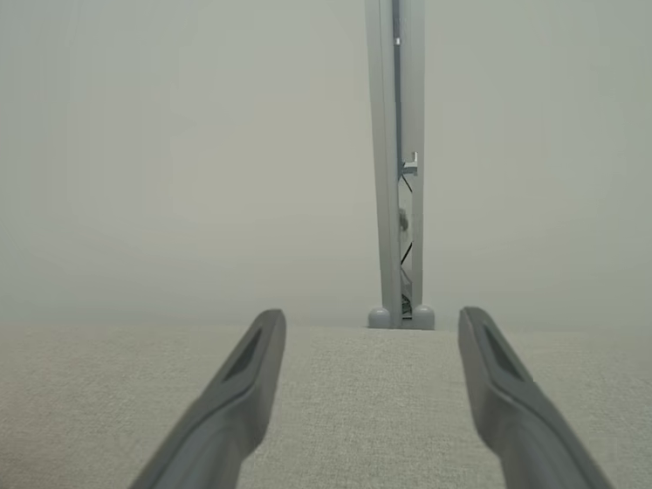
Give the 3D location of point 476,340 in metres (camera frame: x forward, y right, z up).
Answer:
(0.089, 0.033, -0.021)

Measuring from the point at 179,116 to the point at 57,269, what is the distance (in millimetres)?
390

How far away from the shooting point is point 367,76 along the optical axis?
0.622 meters

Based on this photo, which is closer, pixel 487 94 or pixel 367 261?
pixel 487 94

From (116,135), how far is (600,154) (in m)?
0.732

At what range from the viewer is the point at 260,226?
0.731 meters

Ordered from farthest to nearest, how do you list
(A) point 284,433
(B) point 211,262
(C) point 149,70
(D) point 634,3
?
(B) point 211,262 → (C) point 149,70 → (D) point 634,3 → (A) point 284,433

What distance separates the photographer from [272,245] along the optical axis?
0.738 meters

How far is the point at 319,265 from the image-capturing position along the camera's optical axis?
2.418 feet

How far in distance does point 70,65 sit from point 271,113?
31.2cm

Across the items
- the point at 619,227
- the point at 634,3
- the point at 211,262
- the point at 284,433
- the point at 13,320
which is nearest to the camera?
the point at 284,433

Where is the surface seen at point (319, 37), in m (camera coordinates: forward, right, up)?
(0.615, -0.007, 0.282)

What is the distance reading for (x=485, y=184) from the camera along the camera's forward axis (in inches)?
25.28

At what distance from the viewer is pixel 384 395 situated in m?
0.339

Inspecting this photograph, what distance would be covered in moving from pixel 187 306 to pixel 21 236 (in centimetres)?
31.9

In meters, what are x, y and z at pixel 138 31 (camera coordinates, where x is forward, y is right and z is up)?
(0.658, -0.265, 0.301)

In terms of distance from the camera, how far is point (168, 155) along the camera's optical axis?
0.717 m

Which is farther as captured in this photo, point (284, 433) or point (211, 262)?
point (211, 262)

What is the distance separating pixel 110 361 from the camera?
0.436 metres

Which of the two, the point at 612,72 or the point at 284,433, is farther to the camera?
the point at 612,72

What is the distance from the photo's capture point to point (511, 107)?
1.959ft

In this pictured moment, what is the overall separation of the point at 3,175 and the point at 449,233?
2.480ft

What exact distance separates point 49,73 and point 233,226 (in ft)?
1.150
